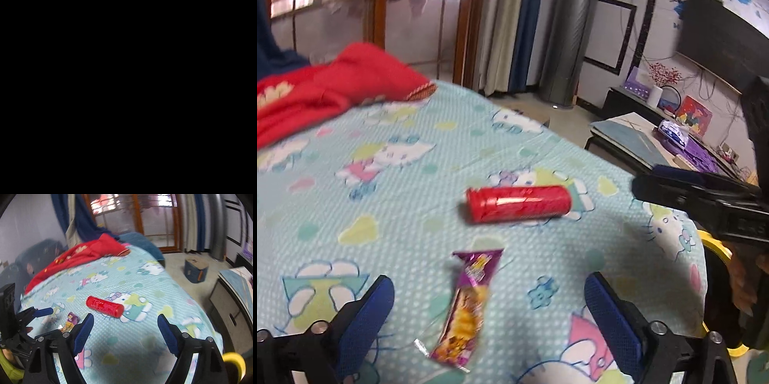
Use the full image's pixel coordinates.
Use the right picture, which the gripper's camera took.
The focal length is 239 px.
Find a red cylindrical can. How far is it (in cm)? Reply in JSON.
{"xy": [519, 203], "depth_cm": 19.9}
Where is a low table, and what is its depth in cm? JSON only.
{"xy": [633, 134], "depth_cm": 85.3}
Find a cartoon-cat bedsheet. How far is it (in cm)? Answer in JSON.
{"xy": [339, 184], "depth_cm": 21.8}
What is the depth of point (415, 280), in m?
0.160
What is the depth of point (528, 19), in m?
1.454
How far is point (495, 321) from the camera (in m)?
0.148
